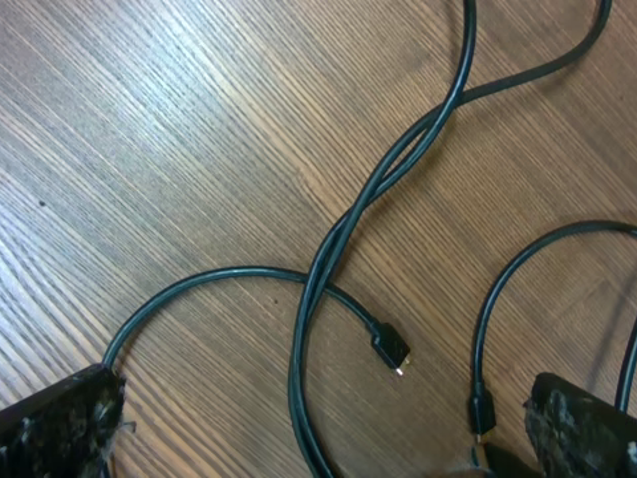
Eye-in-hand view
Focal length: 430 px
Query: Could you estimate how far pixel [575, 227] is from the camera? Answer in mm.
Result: It's 242 mm away.
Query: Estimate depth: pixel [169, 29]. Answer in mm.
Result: Pixel [169, 29] sits about 217 mm away.
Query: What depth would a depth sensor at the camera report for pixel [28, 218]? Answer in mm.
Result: Roughly 214 mm from the viewpoint.
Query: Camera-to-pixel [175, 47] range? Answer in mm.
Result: Approximately 217 mm.
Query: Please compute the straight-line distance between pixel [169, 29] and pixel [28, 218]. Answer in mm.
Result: I get 117 mm.
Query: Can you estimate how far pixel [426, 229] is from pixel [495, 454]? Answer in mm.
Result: Straight line: 137 mm.
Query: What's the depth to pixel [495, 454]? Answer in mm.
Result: Maybe 244 mm.
